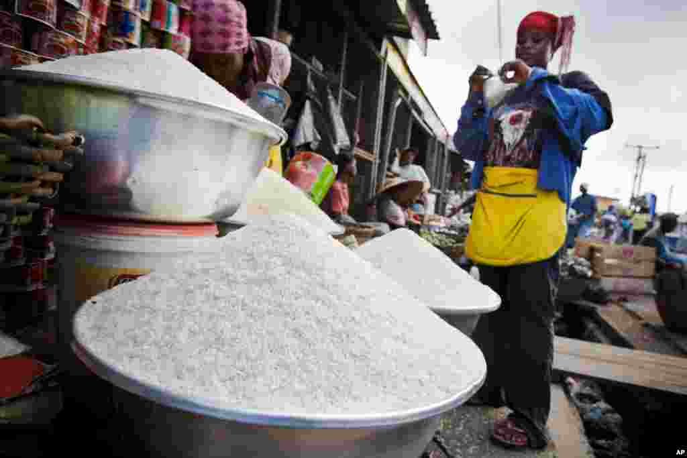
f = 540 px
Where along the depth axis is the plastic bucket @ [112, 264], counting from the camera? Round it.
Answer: 1.17 metres
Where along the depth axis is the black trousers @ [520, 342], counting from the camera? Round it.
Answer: 1.84 metres
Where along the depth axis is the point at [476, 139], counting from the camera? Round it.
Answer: 2.11 metres
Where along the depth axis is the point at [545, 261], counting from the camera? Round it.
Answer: 1.84 metres
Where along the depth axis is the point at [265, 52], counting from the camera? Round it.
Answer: 2.31 metres
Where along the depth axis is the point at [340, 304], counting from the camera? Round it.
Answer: 1.00 metres
